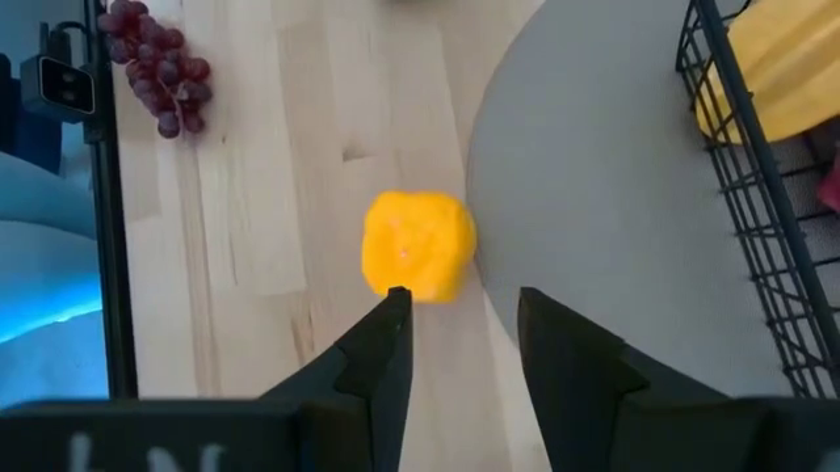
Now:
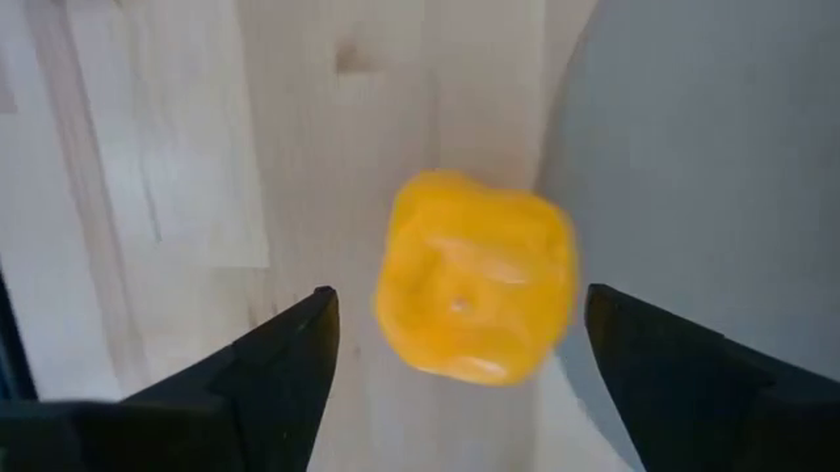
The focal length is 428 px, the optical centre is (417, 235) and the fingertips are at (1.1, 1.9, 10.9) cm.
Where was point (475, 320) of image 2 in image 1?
[413, 259]
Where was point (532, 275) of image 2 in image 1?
[438, 229]
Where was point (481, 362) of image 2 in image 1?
[418, 280]
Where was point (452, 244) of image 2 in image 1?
[396, 222]
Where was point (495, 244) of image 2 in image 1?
[418, 217]
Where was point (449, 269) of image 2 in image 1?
[397, 235]
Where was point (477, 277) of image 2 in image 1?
[411, 236]
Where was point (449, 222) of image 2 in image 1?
[396, 212]
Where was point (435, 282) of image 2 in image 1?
[391, 243]
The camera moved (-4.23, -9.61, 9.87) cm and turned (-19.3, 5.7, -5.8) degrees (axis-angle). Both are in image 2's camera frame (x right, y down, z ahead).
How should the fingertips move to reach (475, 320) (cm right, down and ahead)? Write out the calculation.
In image 1: (413, 259)
Lens distortion: small
Without the rotation = (413, 259) rotated by (19.3, -5.7, 5.8) degrees = (374, 109)
Shift in y = 109 - 320 = -211 px
Pixels from centre = 109 - 235 = -126 px
Depth = (focal length × move down - pixels from centre × move ahead) / shift = (428 × (-9.61) - (-126) × 9.87) / (-211) = (-4113.08 - (-1243.62)) / (-211) = -2869.46 / (-211) = 13.6 cm
Right of the camera = (x - centre x) × depth / focal length = (475 - 417) × 13.6 / 428 = 1.8 cm
Down from the camera = (y - centre y) × depth / focal length = (320 - 235) × 13.6 / 428 = 2.7 cm
From the fingertips = (right, down, depth) - fingertips = (1.8, 2.7, 13.6) - (1.1, 1.9, 10.9) = (0.7, 0.8, 2.7) cm
Would the fingertips close on that exact spot? no
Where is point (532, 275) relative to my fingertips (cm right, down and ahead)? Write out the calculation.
In image 1: (438, 229)
Lens distortion: small
Without the rotation = (438, 229) rotated by (19.3, -5.7, 5.8) degrees = (403, 79)
Shift in y = 79 - 275 = -196 px
Pixels from centre = 79 - 235 = -156 px
Depth = (focal length × move down - pixels from centre × move ahead) / shift = (428 × (-9.61) - (-156) × 9.87) / (-196) = (-4113.08 - (-1539.72)) / (-196) = -2573.36 / (-196) = 13.1 cm
Right of the camera = (x - centre x) × depth / focal length = (532 - 417) × 13.1 / 428 = 3.5 cm
Down from the camera = (y - centre y) × depth / focal length = (275 - 235) × 13.1 / 428 = 1.2 cm
From the fingertips = (right, down, depth) - fingertips = (3.5, 1.2, 13.1) - (1.1, 1.9, 10.9) = (2.4, -0.7, 2.2) cm
Would the fingertips close on that exact spot? no
